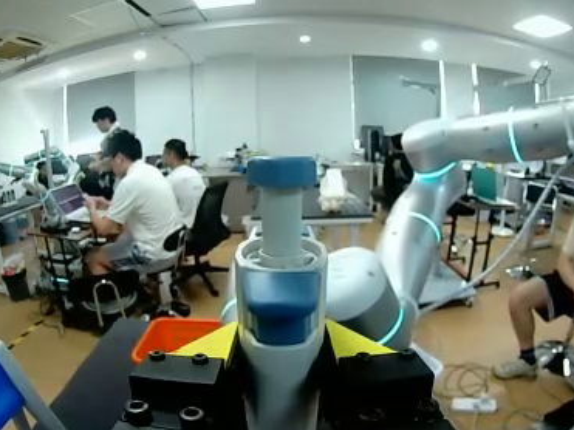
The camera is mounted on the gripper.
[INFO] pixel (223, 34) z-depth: 365.4 cm
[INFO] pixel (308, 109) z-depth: 505.5 cm
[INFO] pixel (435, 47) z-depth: 408.1 cm
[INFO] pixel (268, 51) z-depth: 465.0 cm
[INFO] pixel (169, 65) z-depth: 480.1 cm
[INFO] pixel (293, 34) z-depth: 381.2 cm
